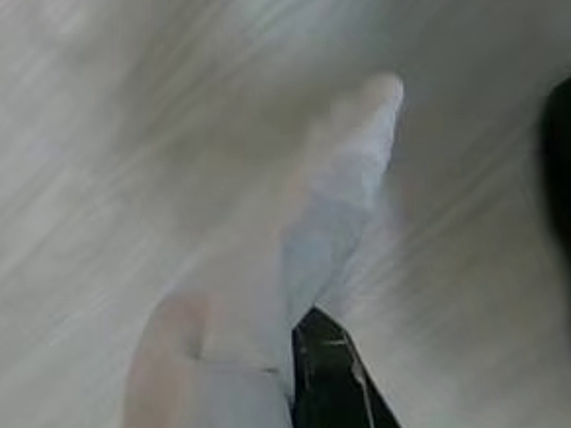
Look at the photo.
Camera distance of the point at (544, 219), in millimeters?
509 millimeters.
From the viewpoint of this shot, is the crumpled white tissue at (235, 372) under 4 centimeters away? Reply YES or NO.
NO.
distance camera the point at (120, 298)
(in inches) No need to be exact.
21 inches.
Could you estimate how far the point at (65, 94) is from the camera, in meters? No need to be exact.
0.51 meters.
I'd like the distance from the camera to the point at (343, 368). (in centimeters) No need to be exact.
8 centimeters.
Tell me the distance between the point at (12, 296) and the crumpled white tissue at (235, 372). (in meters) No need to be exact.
0.50 meters.
